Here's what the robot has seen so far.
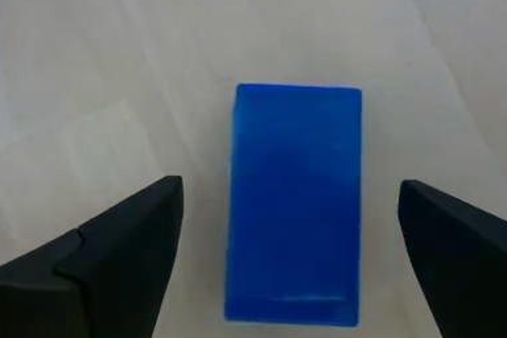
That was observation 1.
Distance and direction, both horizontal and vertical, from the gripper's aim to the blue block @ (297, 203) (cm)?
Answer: Right by 0.3 centimetres, then down by 0.3 centimetres.
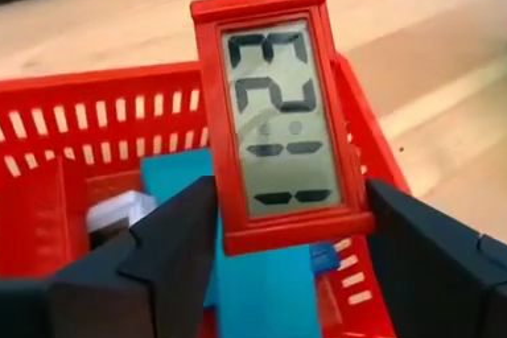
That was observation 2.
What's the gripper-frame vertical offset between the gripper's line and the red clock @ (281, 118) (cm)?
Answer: Up by 2.2 centimetres.
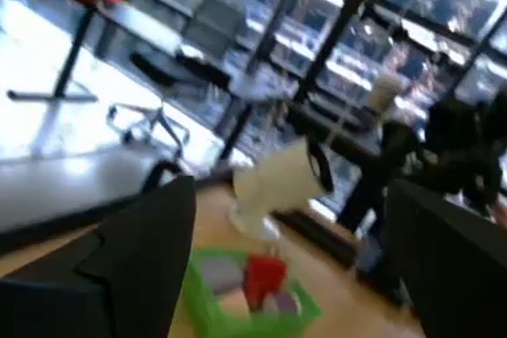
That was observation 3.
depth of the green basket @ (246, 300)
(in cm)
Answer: About 48.0 centimetres.
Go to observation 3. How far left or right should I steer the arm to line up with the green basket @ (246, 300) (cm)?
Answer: Left by 1.5 centimetres.
